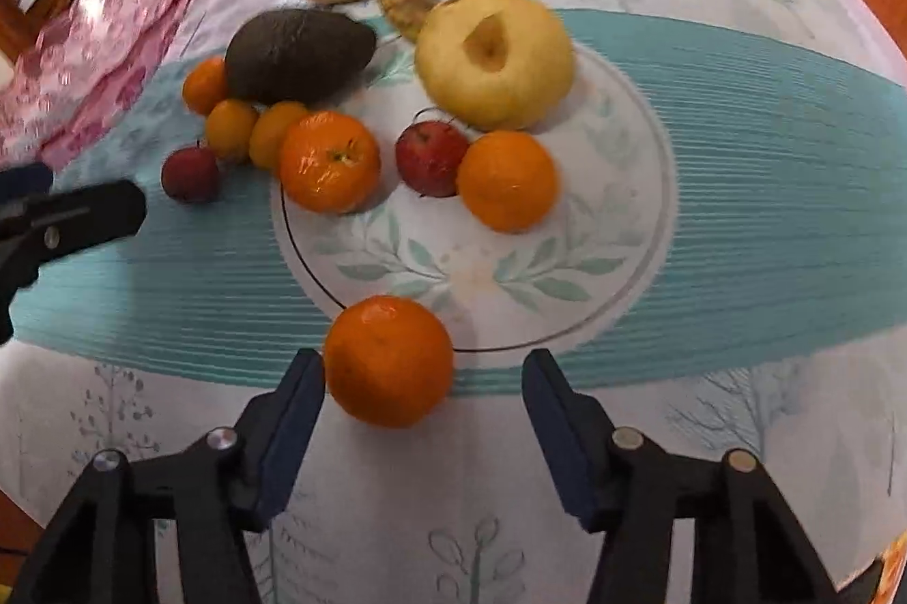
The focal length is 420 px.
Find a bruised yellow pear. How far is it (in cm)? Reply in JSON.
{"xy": [491, 53], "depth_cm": 16.2}
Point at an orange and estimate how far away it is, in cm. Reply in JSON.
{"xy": [385, 349], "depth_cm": 12.8}
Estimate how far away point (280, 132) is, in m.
0.183
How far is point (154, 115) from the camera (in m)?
0.244
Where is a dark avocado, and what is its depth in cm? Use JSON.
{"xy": [286, 53], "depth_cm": 18.5}
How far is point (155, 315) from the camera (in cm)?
18.2
